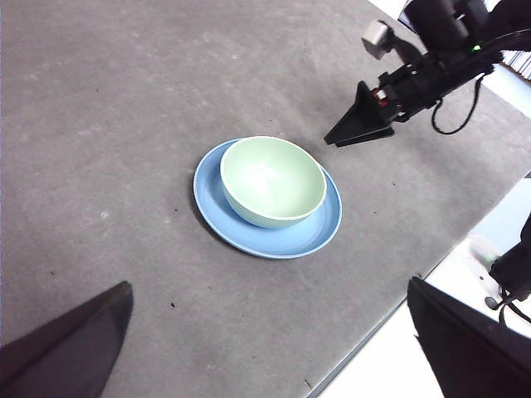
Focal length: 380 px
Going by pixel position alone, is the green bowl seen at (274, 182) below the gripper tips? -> No.
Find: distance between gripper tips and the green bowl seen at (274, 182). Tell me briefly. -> About 15.8 inches from the green bowl.
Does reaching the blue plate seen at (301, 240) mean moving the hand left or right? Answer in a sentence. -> That's right.
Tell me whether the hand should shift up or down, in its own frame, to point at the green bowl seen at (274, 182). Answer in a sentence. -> It's down.
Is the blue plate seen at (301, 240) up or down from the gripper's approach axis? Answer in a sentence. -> Move down.
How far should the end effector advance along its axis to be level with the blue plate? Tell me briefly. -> 12.5 inches.
